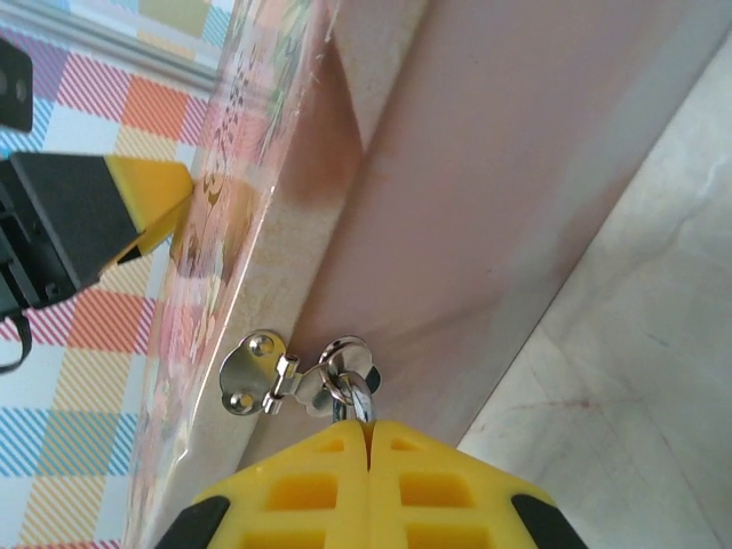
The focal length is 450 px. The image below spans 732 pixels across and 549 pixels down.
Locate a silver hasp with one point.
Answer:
(254, 372)

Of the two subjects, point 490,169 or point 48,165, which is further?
point 48,165

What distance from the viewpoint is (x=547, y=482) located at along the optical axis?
0.376 ft

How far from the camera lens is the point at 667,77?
98 millimetres

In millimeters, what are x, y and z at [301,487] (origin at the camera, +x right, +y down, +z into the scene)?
(-10, 34, 72)

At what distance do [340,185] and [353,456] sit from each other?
48 mm

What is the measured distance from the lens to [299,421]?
11.5cm

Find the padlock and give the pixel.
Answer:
(358, 400)

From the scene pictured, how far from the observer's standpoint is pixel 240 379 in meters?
0.10

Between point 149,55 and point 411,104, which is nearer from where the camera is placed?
point 411,104

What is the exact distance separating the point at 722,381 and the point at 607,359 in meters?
0.02

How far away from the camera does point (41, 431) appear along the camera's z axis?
23.91 inches

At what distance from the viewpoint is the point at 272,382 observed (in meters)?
0.10

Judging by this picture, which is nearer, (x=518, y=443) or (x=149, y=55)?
(x=518, y=443)

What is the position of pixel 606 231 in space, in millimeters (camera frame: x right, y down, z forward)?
(63, -11, 114)

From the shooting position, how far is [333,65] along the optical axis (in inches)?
2.90

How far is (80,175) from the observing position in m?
0.19

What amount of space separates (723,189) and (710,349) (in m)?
0.03

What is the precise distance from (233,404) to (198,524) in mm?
46
